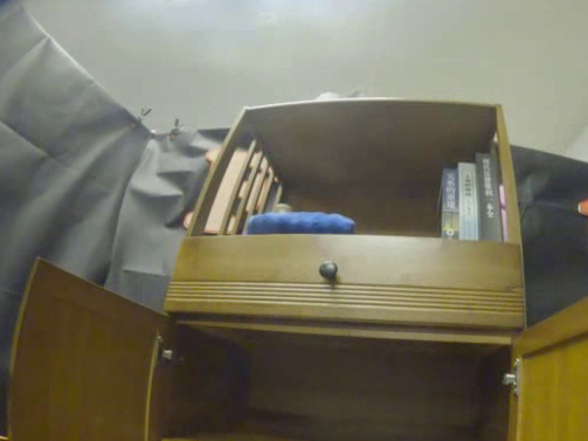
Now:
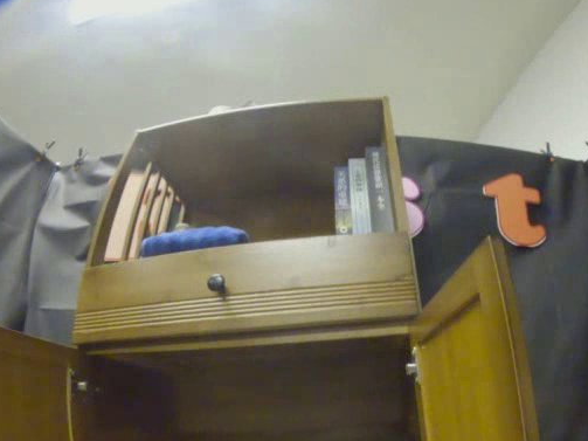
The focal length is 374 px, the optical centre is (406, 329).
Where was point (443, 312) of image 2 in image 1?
[565, 331]
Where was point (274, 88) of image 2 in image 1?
[372, 81]
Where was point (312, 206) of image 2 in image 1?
[411, 203]
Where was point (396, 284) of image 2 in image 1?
[505, 295]
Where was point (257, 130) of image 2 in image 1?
[369, 122]
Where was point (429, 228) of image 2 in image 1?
[525, 240]
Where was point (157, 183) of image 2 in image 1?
[259, 161]
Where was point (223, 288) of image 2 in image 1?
[334, 276]
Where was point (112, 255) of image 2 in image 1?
[212, 227]
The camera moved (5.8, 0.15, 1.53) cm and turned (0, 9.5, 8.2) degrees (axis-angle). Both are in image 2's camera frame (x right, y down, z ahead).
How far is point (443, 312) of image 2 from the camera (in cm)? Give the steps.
Same point in image 1: (565, 331)
Lens distortion: too large to triangulate
Depth: about 34.6 cm
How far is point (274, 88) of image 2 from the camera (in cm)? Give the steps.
Same point in image 1: (372, 81)
Lens distortion: too large to triangulate
Depth: about 179.9 cm
